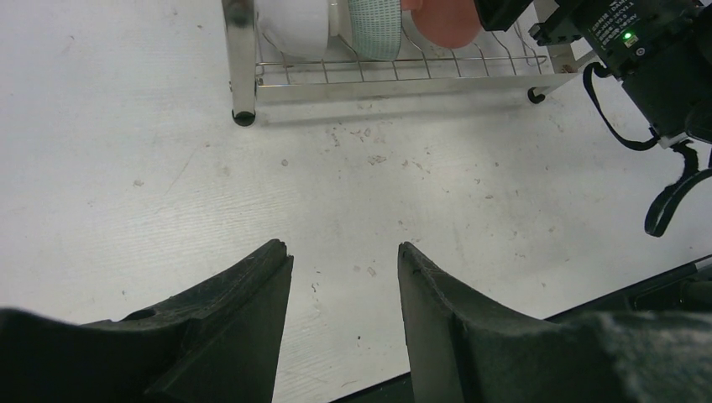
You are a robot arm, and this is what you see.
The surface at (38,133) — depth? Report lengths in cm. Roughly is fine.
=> 32 cm
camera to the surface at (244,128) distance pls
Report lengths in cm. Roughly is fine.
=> 37 cm
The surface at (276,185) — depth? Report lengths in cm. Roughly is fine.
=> 37 cm
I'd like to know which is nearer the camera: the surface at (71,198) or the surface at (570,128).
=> The surface at (71,198)
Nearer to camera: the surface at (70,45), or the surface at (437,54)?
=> The surface at (70,45)
